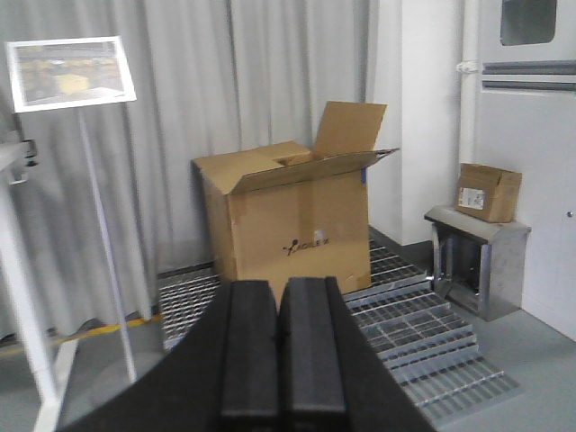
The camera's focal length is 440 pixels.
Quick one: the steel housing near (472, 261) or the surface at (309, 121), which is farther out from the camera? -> the surface at (309, 121)
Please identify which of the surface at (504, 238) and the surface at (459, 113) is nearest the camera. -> the surface at (504, 238)
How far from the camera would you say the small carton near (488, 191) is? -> about 5.6 ft
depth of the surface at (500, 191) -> about 5.5 ft
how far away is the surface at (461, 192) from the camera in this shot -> about 6.0 ft
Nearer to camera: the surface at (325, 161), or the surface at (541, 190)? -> the surface at (325, 161)
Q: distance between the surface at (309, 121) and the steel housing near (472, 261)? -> about 3.0 ft
